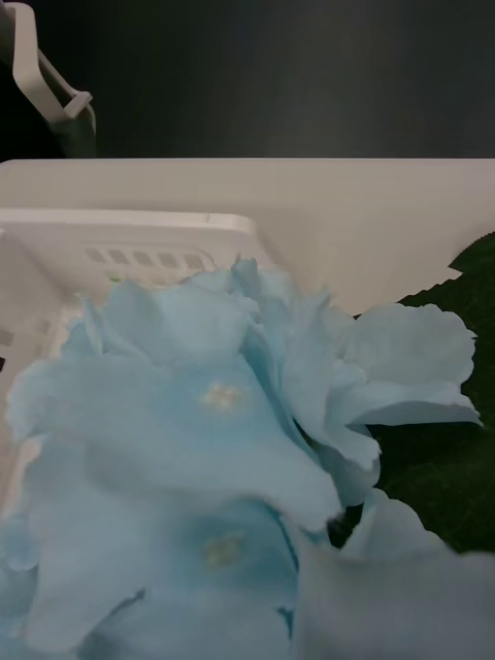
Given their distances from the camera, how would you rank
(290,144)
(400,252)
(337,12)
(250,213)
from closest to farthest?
1. (400,252)
2. (250,213)
3. (290,144)
4. (337,12)

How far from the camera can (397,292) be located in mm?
397

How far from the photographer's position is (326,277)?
415 millimetres

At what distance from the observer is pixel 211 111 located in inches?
57.69

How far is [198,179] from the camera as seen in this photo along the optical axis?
0.487 m

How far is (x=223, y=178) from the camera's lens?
0.481m

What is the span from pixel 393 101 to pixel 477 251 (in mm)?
1271

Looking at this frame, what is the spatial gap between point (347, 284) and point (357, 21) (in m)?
1.641

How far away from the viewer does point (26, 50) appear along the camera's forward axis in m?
0.707

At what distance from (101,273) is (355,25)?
168.2cm

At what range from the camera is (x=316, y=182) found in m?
0.455

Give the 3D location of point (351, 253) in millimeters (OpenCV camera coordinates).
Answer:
(110, -80, 419)

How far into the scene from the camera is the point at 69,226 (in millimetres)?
349

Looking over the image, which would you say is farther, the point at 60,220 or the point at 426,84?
the point at 426,84

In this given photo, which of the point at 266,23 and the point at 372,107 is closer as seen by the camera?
the point at 372,107

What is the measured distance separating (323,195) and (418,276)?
138 millimetres

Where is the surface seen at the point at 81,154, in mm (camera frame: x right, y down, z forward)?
(-368, -398, 906)
